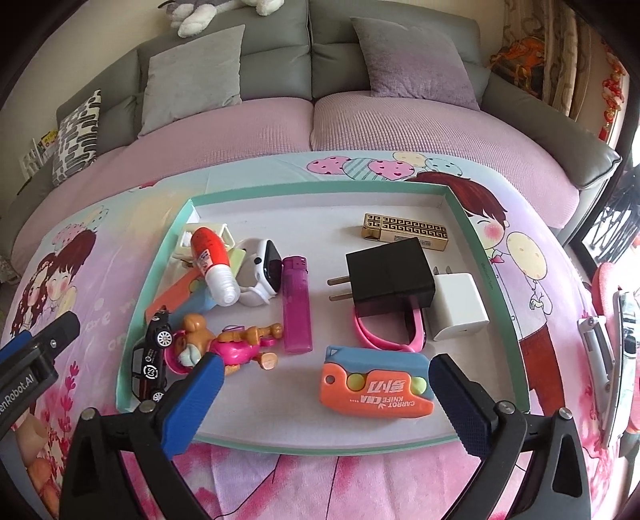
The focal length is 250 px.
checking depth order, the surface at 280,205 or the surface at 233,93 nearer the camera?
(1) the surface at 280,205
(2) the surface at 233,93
(1)

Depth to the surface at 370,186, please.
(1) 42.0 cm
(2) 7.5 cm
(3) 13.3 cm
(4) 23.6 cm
(4)

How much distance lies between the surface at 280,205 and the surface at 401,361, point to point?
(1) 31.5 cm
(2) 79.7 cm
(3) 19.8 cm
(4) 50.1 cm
(3)

